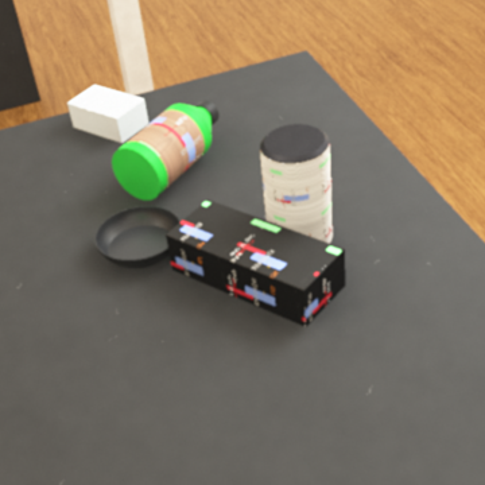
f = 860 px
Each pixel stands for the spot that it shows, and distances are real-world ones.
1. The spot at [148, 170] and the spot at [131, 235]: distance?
7.7 centimeters.
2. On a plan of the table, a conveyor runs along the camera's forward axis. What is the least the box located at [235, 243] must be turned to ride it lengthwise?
49°.
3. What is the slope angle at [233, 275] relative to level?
90°.
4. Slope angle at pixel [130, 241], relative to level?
0°.
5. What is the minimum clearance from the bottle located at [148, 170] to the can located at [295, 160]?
13.7 centimeters.
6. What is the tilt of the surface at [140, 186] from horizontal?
90°.
